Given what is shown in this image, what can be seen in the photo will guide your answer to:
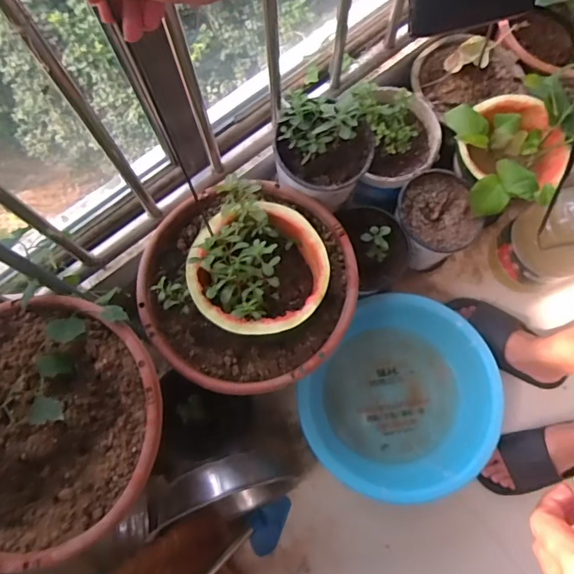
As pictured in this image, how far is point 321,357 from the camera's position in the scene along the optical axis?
70.8cm

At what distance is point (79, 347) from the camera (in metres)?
0.649

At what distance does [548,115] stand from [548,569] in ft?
2.579

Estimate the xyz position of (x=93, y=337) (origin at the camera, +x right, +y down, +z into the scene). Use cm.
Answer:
(-26.4, 6.9, 65.3)

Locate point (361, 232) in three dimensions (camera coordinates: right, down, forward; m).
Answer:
(0.138, -0.100, 0.882)

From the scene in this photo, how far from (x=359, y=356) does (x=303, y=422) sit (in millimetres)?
181

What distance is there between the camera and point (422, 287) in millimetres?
1032

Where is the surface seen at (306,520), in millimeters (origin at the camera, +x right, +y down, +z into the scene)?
(38, 448, 918)

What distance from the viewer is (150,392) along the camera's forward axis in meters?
0.612

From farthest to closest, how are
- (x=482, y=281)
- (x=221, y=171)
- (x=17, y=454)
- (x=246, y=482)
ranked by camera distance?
(x=482, y=281)
(x=221, y=171)
(x=246, y=482)
(x=17, y=454)

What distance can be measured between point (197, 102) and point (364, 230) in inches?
14.27

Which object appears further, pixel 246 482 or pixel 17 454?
pixel 246 482

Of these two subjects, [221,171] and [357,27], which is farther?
[357,27]

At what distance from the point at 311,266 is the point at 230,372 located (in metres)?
0.207

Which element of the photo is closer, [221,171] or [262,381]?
[262,381]

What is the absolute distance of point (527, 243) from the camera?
89.9 cm

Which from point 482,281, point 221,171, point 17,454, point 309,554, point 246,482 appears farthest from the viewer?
point 482,281

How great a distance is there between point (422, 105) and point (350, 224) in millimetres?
298

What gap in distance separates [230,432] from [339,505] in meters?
0.252

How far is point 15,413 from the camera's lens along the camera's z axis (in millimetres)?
635

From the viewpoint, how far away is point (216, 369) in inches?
29.10

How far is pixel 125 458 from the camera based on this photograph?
61.8 centimetres

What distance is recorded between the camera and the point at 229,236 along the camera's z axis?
664 mm
